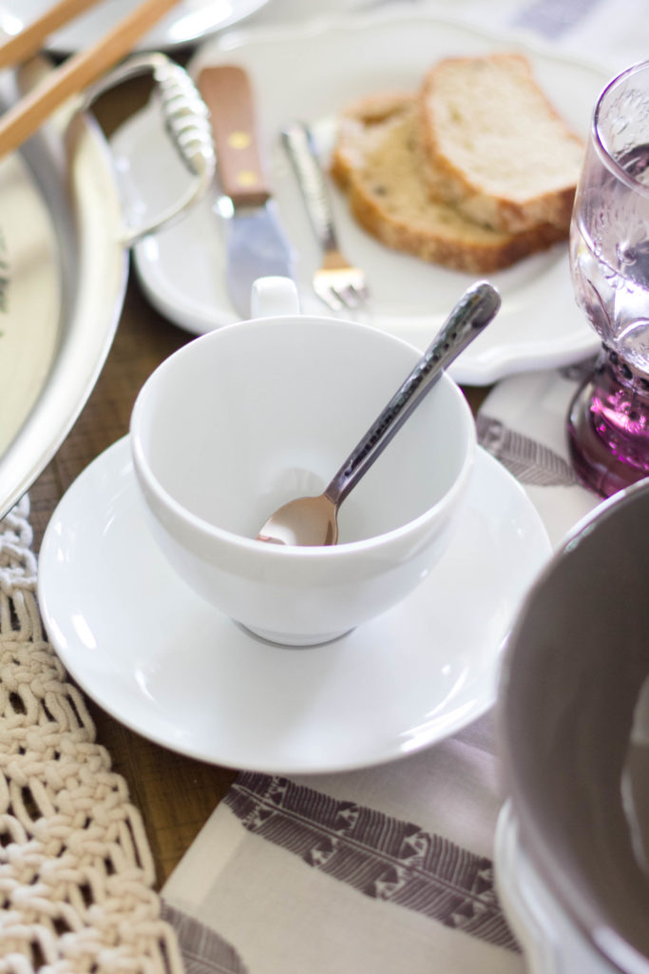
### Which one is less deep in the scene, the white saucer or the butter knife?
white saucer

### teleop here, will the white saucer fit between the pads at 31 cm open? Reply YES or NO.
YES

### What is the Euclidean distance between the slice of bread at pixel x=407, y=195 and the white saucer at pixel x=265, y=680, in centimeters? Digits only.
28.2

